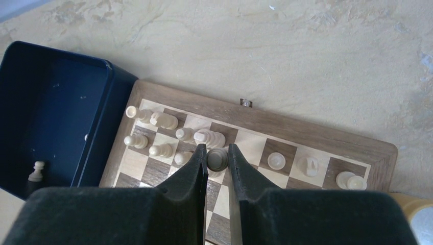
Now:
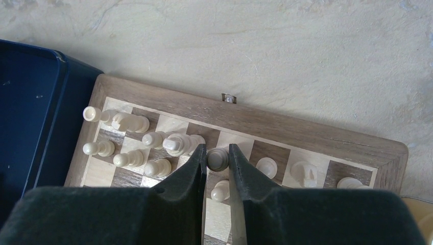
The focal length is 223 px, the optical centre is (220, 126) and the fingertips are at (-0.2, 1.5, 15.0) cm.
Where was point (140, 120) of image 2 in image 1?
[171, 118]
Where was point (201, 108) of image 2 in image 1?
[222, 111]
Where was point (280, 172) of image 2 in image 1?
[287, 165]
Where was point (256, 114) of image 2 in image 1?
[269, 116]
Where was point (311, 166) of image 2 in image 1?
[314, 161]
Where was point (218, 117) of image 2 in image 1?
[236, 118]
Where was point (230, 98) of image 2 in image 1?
[247, 103]
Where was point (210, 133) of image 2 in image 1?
[230, 132]
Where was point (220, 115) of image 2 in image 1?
[239, 116]
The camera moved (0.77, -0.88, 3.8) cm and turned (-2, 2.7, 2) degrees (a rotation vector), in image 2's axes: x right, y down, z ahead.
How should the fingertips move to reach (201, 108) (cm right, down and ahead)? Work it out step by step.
In image 1: (222, 111)
Lens distortion: small
With the camera's turn undone = (222, 111) rotated by (2, -2.7, -2) degrees = (211, 103)
Shift in x = 211 − 201 = 10 px
Pixels from centre = 211 − 220 = -9 px
Depth = (focal length × move right − pixels from centre × move ahead) / shift = (223 × 0.77 − (-9) × 3.8) / 10 = (171.71 − (-34.2)) / 10 = 205.91 / 10 = 20.6 cm
Right of the camera = (x − centre x) × depth / focal length = (201 − 220) × 20.6 / 223 = -1.8 cm
Down from the camera = (y − centre y) × depth / focal length = (108 − 126) × 20.6 / 223 = -1.7 cm
From the fingertips = (right, down, depth) − fingertips = (-1.8, -1.7, 20.6) − (-0.2, 1.5, 15.0) = (-1.6, -3.2, 5.6) cm
Would closing now pinch that exact spot? no
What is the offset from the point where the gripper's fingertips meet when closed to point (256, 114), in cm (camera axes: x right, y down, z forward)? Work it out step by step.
In image 1: (269, 116)
Lens distortion: small
With the camera's turn undone = (269, 116) rotated by (2, -2.7, -2) degrees = (258, 107)
Shift in y = 107 − 114 = -7 px, too small to triangulate
Depth ≈ 19.0 cm
Right of the camera = (x − centre x) × depth / focal length = (256 − 220) × 19.0 / 223 = 3.1 cm
Down from the camera = (y − centre y) × depth / focal length = (114 − 126) × 19.0 / 223 = -1.0 cm
From the fingertips = (right, down, depth) − fingertips = (3.1, -1.0, 19.0) − (-0.2, 1.5, 15.0) = (3.3, -2.5, 4.0) cm
Would closing now pinch that exact spot? no
